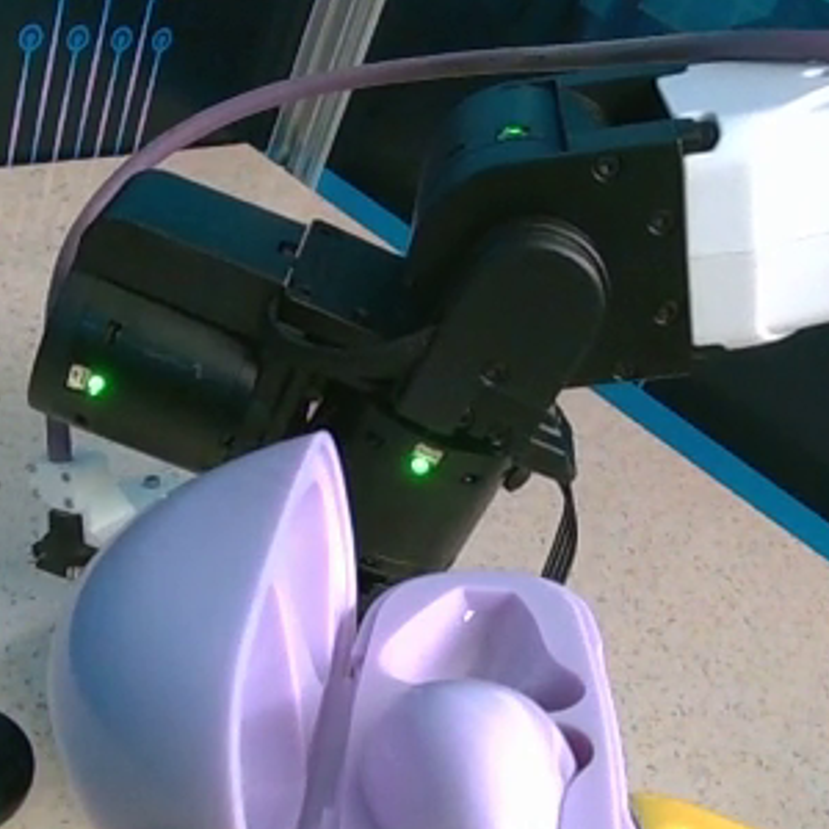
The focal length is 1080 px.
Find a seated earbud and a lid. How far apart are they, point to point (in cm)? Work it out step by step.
Seated earbud: at (471, 769), depth ≈ 6.4 cm
Lid: at (205, 631), depth ≈ 6.5 cm
Offset in the image plane ≈ 1.8 cm
Depth offset = 6.5 − 6.4 = 0.1 cm
Total distance = √(offset in the image plane² + depth offset²) = √(1.8² + 0.1²) = 1.8 cm
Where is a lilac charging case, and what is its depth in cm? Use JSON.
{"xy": [225, 689], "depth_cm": 6.2}
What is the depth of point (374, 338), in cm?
25.9
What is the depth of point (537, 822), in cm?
6.3
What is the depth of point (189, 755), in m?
0.060
